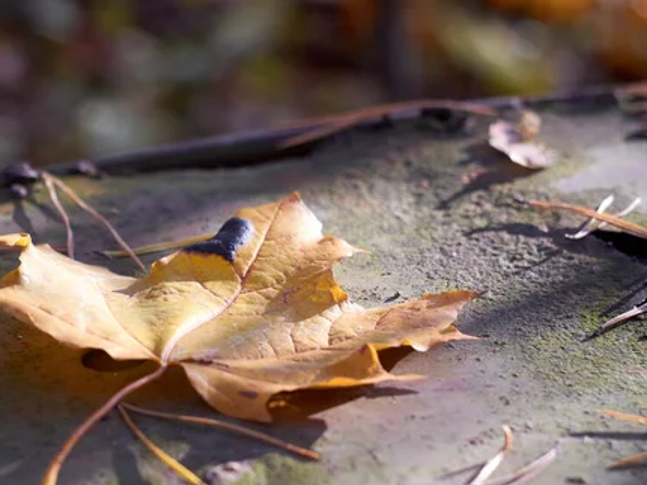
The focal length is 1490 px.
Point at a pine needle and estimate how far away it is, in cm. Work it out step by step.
Location: (378, 113)
Edges: (279, 145), (495, 110)
Apparent size = √((495 − 279)² + (145 − 110)²) = 219 px
True size ≈ 6.0 cm
Depth = focal length × true size / apparent size = 1490 × 6.0 / 219 = 40.8 cm
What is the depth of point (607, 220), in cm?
33.6
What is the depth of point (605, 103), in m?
0.421
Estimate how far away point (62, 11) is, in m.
0.778
